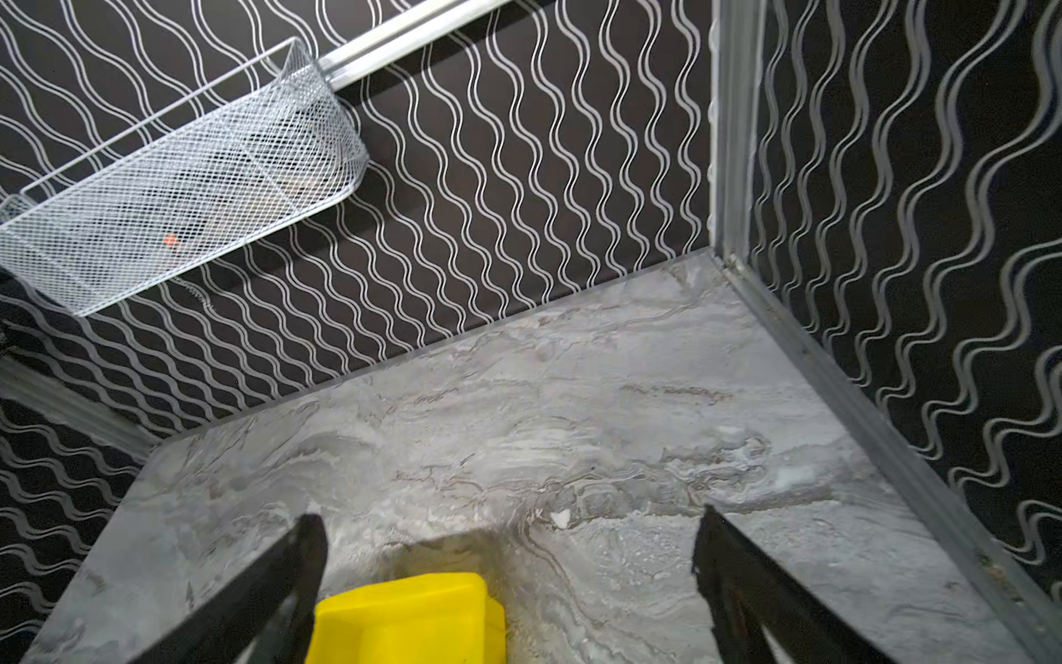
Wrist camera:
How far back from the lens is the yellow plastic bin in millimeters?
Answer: Its depth is about 374mm.
